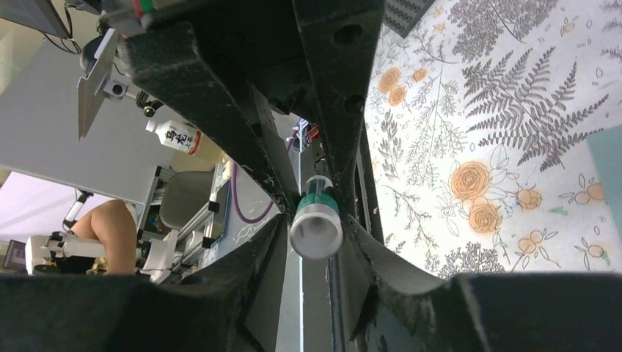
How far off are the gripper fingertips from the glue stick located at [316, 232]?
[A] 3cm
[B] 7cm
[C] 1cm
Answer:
A
